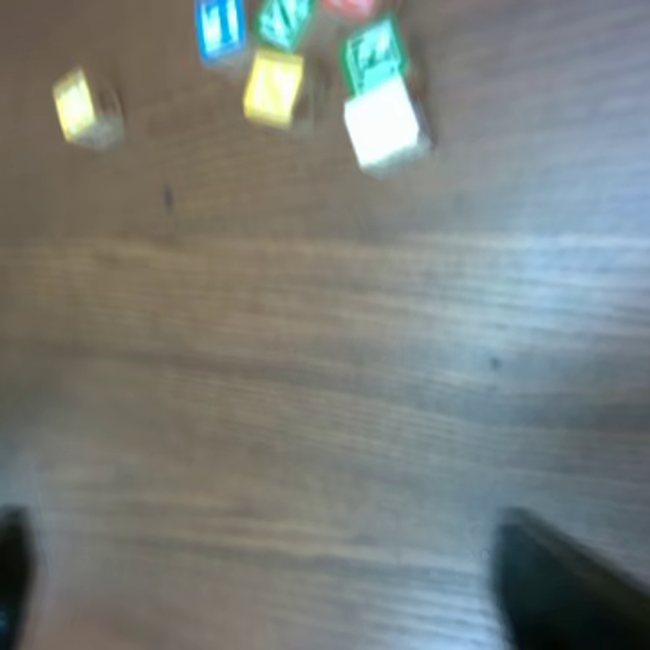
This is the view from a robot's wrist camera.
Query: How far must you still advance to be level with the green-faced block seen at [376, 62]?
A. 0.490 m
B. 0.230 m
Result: B
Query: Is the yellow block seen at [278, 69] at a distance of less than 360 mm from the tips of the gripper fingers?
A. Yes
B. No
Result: A
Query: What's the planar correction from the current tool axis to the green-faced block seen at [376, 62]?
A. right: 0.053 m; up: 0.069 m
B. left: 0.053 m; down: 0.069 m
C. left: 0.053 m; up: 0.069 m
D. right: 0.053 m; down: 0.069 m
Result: A
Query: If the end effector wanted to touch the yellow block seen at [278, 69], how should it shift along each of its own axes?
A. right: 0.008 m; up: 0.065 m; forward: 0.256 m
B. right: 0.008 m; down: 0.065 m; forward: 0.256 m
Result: A
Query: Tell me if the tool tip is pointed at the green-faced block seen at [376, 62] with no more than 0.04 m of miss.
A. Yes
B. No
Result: B
